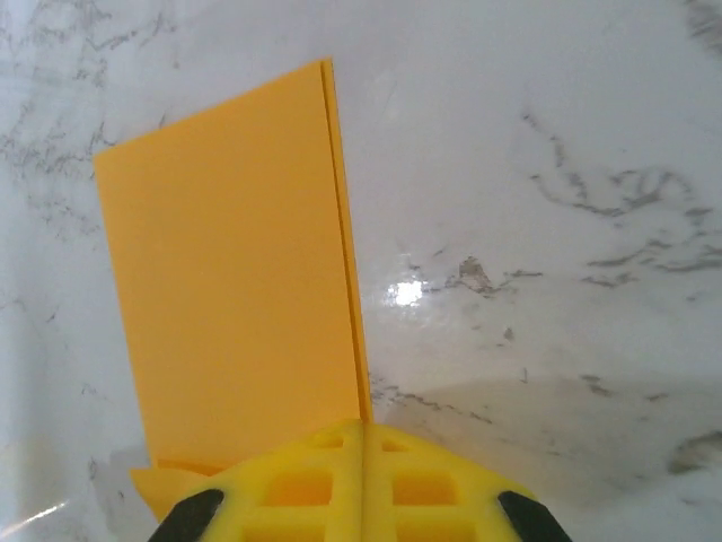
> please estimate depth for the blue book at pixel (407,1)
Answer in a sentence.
This image doesn't seem to have a blue book in it.
> Point to the paper, then give the depth in millimetres.
(225,295), 123 millimeters
